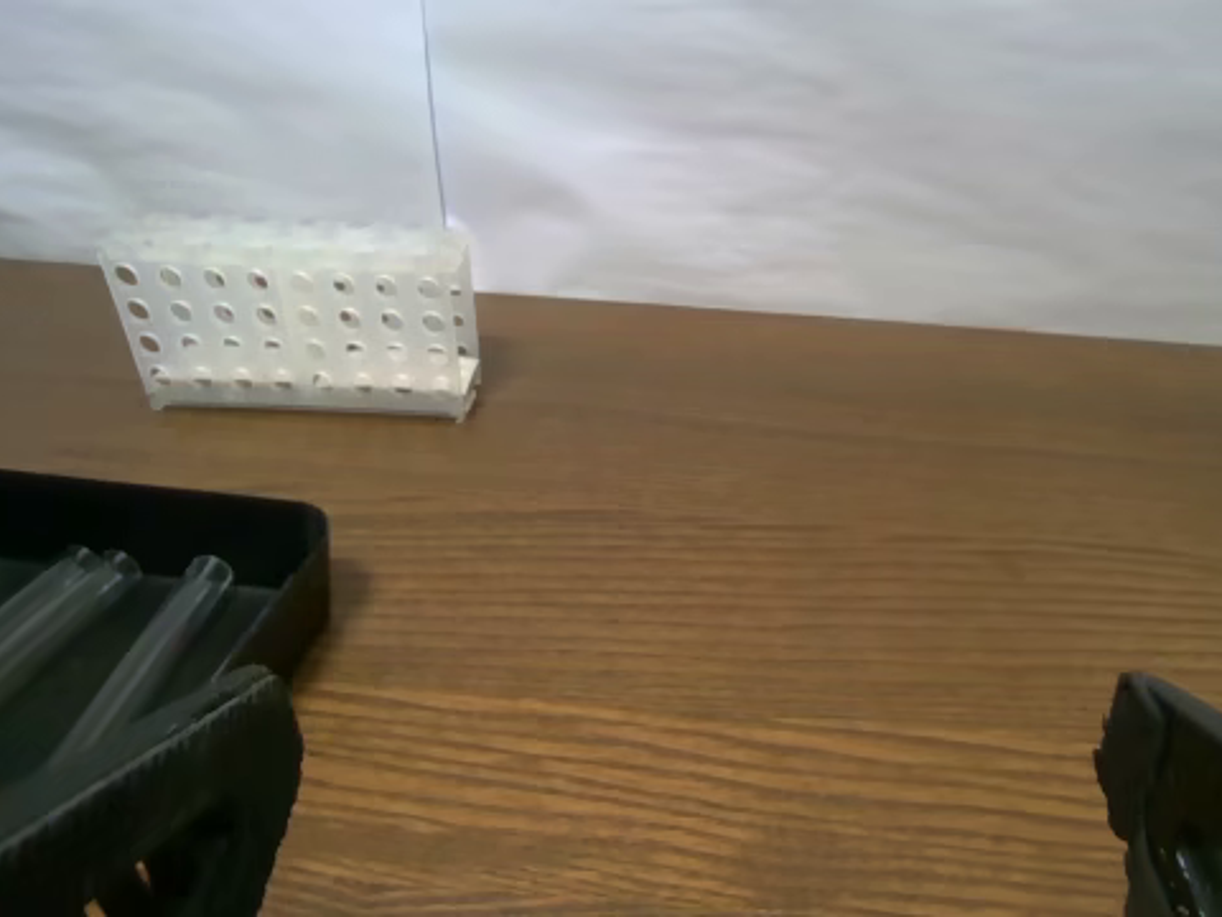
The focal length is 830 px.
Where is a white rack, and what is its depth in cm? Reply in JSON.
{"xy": [306, 317], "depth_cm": 44.1}
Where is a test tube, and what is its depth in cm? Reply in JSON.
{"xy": [143, 671], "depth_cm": 30.3}
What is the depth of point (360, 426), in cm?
46.1
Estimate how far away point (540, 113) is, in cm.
55.8
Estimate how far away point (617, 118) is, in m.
0.56
